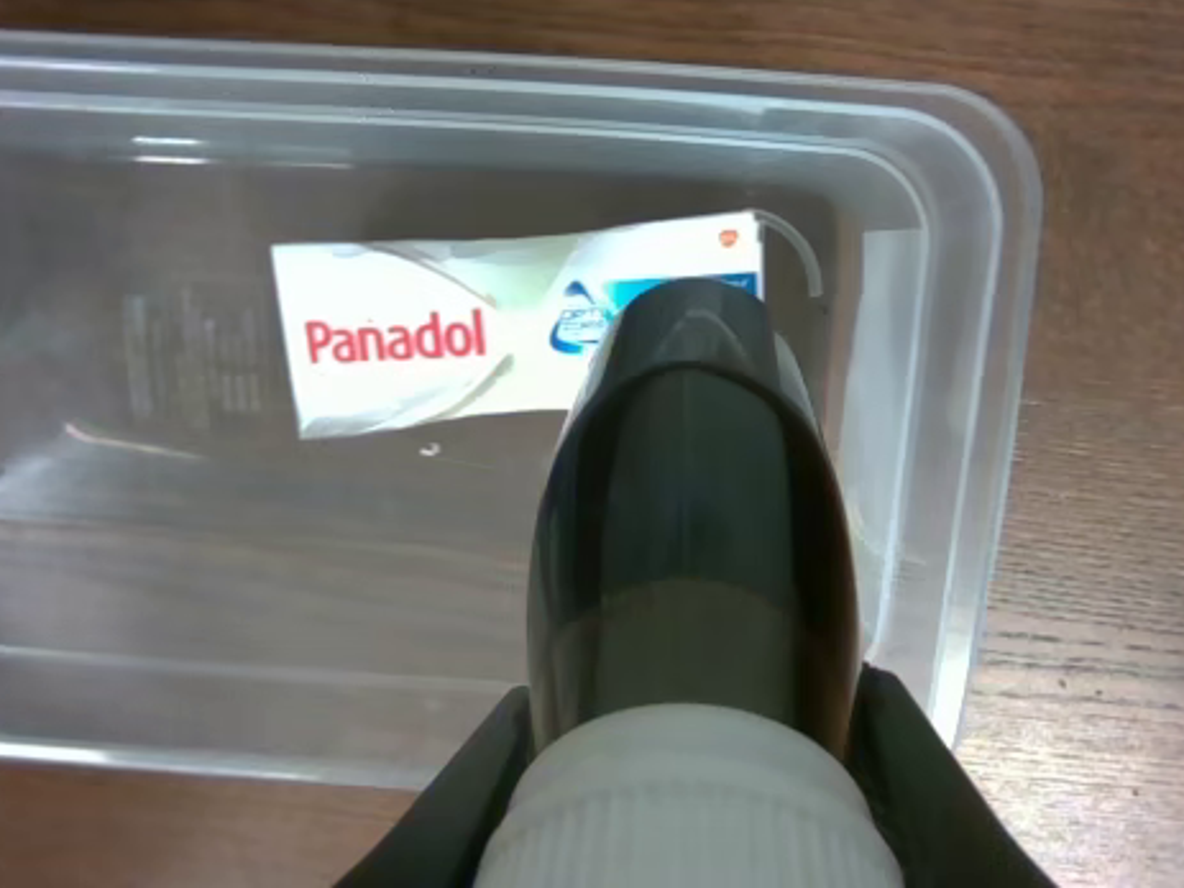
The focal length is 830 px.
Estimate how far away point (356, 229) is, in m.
0.24
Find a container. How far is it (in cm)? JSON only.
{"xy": [162, 589], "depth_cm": 26.4}
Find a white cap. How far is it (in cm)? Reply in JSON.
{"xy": [686, 797], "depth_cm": 6.0}
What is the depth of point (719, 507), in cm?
8.6
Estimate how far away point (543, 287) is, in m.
0.20
